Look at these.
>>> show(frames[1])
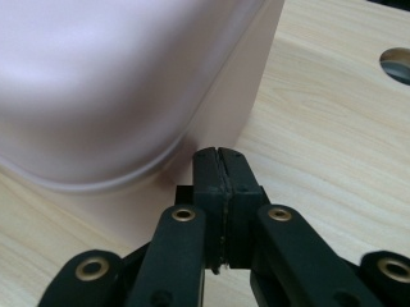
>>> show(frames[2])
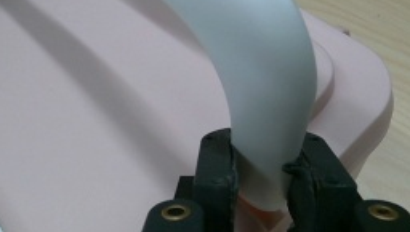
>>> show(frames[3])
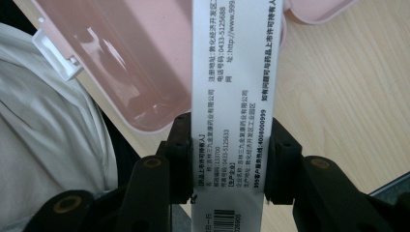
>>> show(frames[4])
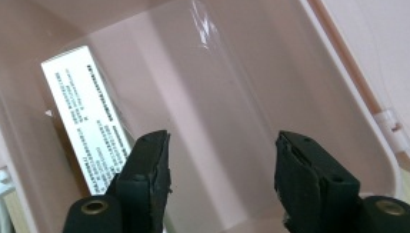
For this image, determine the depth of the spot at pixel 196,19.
11.4 in
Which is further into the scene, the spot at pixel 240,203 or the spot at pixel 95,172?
the spot at pixel 240,203
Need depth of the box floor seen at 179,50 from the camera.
11.1 in
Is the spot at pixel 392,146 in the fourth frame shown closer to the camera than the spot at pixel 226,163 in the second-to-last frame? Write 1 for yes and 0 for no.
0
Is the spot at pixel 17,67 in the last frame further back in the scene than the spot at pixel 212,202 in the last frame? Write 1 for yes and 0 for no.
0
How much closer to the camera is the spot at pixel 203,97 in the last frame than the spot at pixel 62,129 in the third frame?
1.7 in
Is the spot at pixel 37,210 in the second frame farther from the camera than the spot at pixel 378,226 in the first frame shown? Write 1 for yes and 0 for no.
0
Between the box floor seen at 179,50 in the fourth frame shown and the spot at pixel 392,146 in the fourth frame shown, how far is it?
7.5 in
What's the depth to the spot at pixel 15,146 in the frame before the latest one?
10.4 in
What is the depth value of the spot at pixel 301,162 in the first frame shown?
8.3 in
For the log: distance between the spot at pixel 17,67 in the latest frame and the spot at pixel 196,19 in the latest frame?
6.4 in
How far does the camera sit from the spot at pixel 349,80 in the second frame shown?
6.1 in
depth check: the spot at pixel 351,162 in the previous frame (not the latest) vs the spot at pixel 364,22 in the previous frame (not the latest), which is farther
the spot at pixel 351,162 in the previous frame (not the latest)
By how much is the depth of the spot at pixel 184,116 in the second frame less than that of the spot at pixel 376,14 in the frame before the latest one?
5.9 in
